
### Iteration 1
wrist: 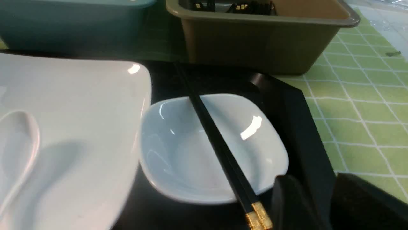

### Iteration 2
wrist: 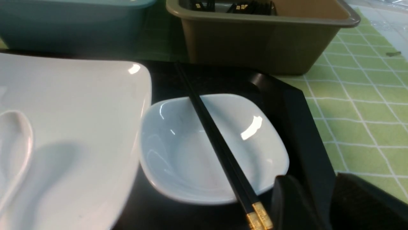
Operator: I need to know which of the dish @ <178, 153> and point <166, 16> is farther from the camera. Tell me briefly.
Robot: Point <166, 16> sits farther back.
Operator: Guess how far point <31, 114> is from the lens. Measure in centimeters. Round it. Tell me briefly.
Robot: About 29 cm from the camera.
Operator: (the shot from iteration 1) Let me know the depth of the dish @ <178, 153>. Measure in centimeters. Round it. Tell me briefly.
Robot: 27 cm.
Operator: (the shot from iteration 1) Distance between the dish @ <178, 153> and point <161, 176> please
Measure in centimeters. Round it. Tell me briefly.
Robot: About 4 cm apart.
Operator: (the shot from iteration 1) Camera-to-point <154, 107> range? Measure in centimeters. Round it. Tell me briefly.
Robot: Roughly 27 cm.
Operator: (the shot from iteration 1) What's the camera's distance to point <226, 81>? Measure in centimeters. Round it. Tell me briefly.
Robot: It's roughly 36 cm from the lens.
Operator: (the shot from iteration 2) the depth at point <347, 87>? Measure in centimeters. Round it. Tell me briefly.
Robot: Roughly 38 cm from the viewpoint.
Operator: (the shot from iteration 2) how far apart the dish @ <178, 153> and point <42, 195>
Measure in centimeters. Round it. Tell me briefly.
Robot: Approximately 11 cm.
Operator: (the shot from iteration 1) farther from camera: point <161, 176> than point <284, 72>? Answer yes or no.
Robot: no
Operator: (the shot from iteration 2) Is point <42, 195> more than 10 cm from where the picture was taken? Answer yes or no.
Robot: yes
